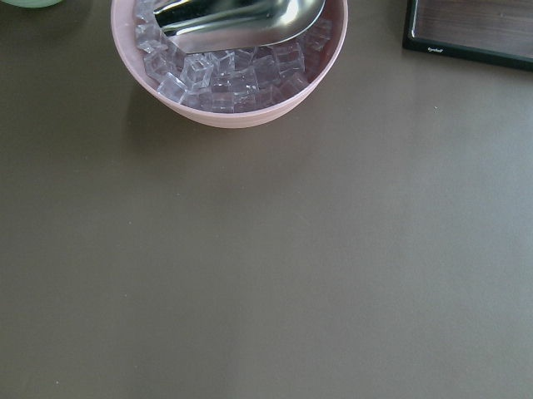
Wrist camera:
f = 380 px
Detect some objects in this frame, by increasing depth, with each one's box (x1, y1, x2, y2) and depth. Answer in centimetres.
pink bowl: [111, 0, 348, 128], 32.6 cm
clear plastic cube: [280, 72, 309, 99], 33.3 cm
metal scoop: [154, 0, 325, 53], 33.3 cm
clear plastic cube: [157, 73, 187, 104], 33.8 cm
clear plastic cube: [256, 85, 285, 109], 33.8 cm
clear plastic cube: [143, 49, 178, 83], 34.0 cm
clear plastic cube: [183, 87, 212, 111], 34.0 cm
clear plastic cube: [212, 92, 235, 113], 34.1 cm
clear plastic cube: [234, 94, 257, 113], 34.1 cm
clear plastic cube: [271, 40, 305, 79], 34.2 cm
clear plastic cube: [135, 22, 167, 52], 34.3 cm
clear plastic cube: [252, 55, 281, 89], 34.3 cm
clear plastic cube: [230, 67, 258, 95], 34.3 cm
clear plastic cube: [180, 54, 213, 90], 34.3 cm
clear plastic cube: [206, 51, 235, 75], 34.3 cm
clear plastic cube: [305, 17, 333, 52], 34.4 cm
clear plastic cube: [234, 47, 257, 71], 34.5 cm
black framed tray: [403, 0, 533, 71], 41.8 cm

